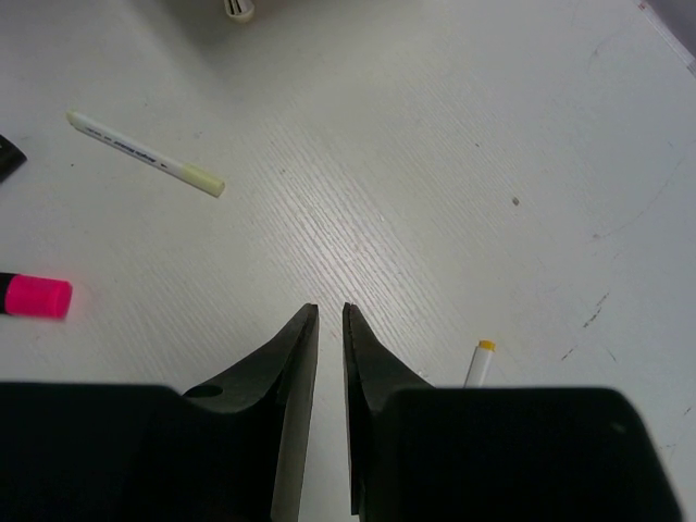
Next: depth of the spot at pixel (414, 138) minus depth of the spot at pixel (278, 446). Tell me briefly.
About 272 millimetres.
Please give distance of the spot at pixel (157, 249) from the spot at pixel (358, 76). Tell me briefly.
Around 208 millimetres.
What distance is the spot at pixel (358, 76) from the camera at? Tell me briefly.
That's 345 millimetres.
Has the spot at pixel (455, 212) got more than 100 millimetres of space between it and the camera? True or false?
true
